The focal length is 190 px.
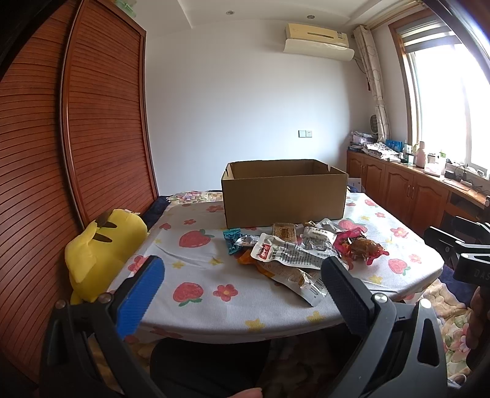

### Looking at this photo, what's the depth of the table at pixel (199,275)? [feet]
1.0

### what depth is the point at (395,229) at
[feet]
1.2

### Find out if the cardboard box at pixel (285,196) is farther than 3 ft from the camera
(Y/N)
N

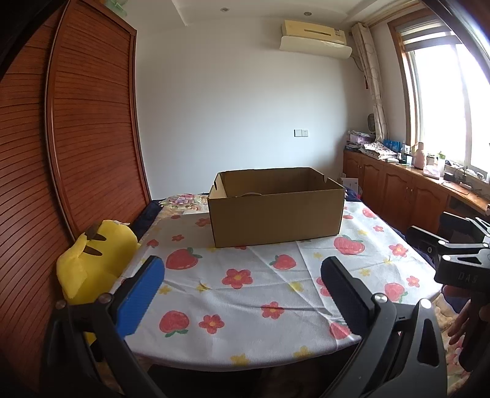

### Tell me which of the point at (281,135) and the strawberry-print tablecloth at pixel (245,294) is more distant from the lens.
point at (281,135)

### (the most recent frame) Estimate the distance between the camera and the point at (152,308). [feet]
0.8

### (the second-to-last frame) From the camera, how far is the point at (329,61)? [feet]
5.4

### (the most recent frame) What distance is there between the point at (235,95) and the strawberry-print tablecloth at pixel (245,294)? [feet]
6.7

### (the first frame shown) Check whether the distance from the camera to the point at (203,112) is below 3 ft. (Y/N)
N

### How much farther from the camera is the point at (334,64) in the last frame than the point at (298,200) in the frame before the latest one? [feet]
4.0

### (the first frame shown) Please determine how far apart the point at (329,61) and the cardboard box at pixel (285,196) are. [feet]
7.7

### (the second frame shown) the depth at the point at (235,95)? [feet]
6.0

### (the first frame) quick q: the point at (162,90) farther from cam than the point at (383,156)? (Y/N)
Y

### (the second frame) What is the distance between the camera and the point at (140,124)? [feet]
6.1

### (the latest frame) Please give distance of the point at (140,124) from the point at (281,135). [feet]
5.5

